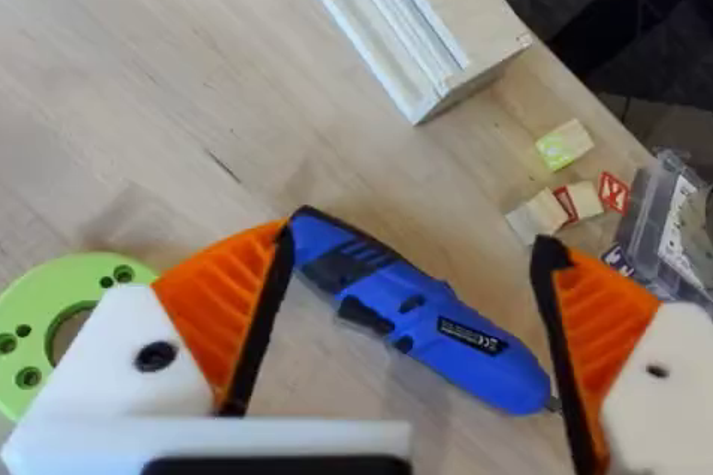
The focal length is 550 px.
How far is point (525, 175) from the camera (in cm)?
45.6
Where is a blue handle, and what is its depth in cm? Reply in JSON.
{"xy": [389, 297], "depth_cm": 32.3}
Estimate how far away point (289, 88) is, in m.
0.38
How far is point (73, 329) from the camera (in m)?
0.27
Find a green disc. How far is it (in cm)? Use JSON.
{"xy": [51, 297], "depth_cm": 26.3}
